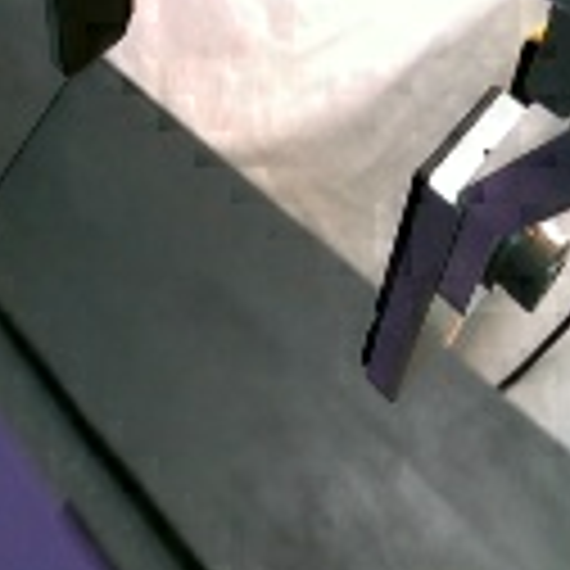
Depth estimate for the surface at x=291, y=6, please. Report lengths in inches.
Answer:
It's 25.6 in away.
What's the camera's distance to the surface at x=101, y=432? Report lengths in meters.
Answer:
0.392 m or so.
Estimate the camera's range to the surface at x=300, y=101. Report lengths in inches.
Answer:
Close to 24.5 in.
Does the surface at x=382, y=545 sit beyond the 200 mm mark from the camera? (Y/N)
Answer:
Y
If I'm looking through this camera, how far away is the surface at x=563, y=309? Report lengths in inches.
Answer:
Close to 21.3 in.
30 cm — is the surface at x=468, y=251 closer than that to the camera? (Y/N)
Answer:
Y
